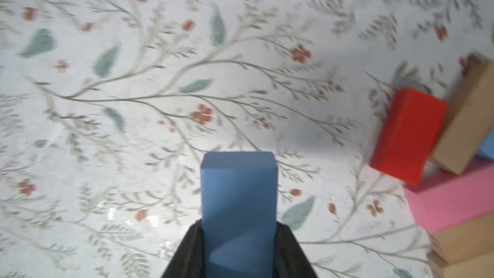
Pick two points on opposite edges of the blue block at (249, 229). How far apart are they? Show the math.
Real size ≈ 2.8 cm
Edges: (203, 230), (275, 229)
Size in pixels = √((275 − 203)² + (230 − 229)²) = 72 px
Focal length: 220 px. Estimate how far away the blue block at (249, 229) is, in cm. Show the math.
Depth = focal length × real size / size in pixels = 220 × 2.8 / 72 = 8.6 cm
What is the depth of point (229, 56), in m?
0.18
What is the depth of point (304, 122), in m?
0.17
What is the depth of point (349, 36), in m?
0.17
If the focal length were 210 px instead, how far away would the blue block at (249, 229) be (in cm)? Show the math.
Depth = focal length × real size / size in pixels = 210 × 2.8 / 72 = 8.2 cm
